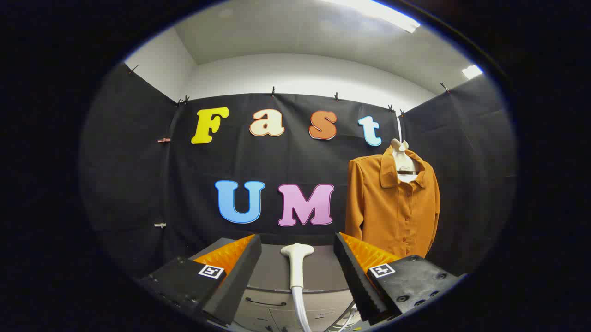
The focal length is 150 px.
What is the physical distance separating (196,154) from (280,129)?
2.046 ft

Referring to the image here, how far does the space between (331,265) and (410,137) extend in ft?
4.271

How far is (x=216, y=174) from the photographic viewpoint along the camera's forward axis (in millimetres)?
886

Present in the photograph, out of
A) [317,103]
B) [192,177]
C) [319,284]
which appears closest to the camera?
[319,284]

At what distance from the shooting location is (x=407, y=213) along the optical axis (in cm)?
40.8

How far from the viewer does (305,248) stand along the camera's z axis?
0.461 metres

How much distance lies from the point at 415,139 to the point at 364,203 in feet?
3.467

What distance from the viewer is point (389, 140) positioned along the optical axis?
1117mm

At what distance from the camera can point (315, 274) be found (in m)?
0.342

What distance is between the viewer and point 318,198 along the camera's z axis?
0.966 meters

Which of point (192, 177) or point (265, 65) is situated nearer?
point (192, 177)

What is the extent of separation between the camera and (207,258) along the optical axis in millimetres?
79

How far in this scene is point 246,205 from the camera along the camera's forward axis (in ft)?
2.936

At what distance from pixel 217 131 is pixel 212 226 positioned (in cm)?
75.6

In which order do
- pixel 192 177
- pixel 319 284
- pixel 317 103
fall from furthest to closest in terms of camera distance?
pixel 317 103, pixel 192 177, pixel 319 284

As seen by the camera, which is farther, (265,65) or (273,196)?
(265,65)

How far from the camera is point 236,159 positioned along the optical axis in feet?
3.003

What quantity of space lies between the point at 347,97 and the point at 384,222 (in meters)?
1.221

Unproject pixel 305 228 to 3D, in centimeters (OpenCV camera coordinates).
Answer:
(4.2, 42.5, 93.0)

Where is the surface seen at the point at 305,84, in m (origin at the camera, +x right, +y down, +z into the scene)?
(0.056, -0.878, 1.111)

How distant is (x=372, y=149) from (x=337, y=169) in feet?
1.213

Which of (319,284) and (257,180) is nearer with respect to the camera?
(319,284)

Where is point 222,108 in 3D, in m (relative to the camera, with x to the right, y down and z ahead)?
(-0.579, -0.559, 0.947)
